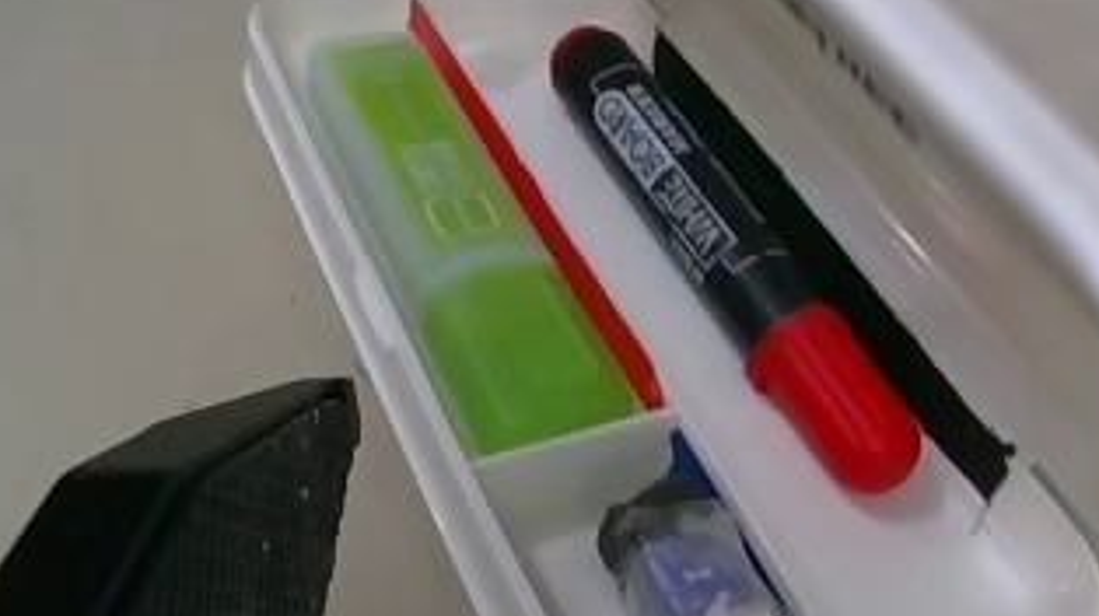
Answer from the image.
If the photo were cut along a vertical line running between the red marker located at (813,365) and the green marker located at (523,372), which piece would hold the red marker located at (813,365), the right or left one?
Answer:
Right.
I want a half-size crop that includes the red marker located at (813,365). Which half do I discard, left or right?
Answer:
Left.
